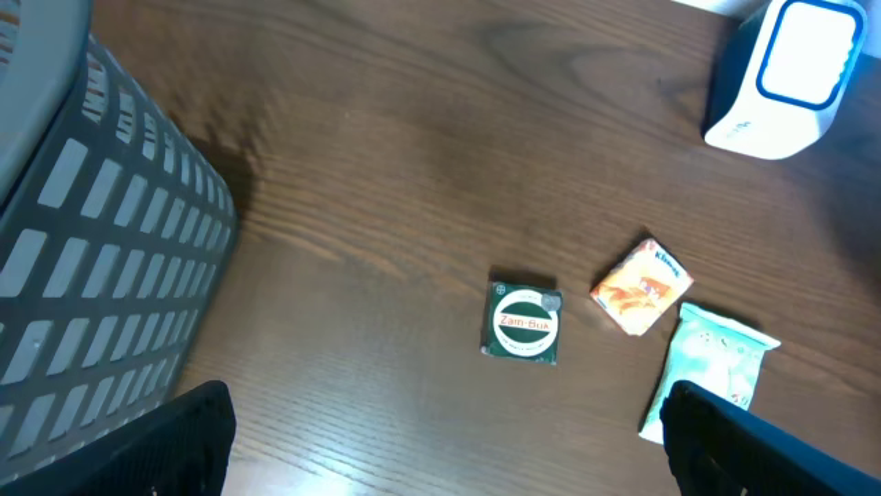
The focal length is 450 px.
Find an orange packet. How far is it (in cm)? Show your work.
Pixel: (647, 283)
Edges: (611, 317), (672, 257)
Size in the image = √((672 - 611)² + (317 - 257)²) = 86 px
Real size ≈ 7.6 cm
Depth = focal length · real size / size in the image = 450 · 7.6 / 86 = 39.8 cm
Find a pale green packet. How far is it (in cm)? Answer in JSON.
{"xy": [717, 346], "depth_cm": 39.0}
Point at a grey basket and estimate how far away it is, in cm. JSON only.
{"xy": [117, 214], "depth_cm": 20.7}
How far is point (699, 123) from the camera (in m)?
0.45
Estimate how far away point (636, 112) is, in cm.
44.8
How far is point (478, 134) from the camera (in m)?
0.43
